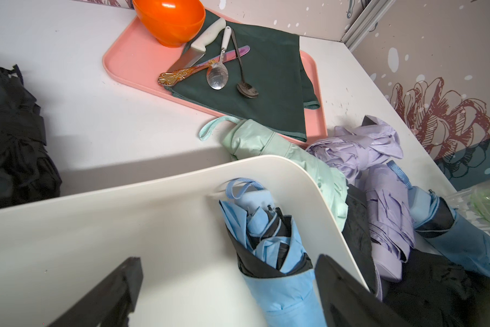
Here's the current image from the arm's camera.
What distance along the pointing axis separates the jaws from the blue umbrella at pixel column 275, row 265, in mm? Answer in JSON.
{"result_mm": 39}
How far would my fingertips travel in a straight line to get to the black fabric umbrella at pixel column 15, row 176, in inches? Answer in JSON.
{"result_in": 6.7}
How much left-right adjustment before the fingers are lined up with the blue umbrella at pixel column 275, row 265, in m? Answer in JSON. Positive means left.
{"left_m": -0.039}
